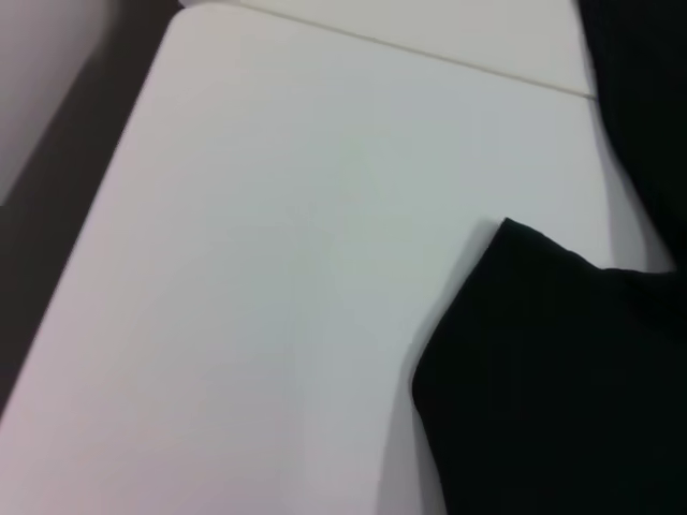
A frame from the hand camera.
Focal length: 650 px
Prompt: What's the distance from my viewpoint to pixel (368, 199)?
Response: 29.8 cm

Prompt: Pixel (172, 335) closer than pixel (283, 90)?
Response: yes

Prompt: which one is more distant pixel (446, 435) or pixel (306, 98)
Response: pixel (306, 98)

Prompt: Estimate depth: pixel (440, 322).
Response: 26.7 cm

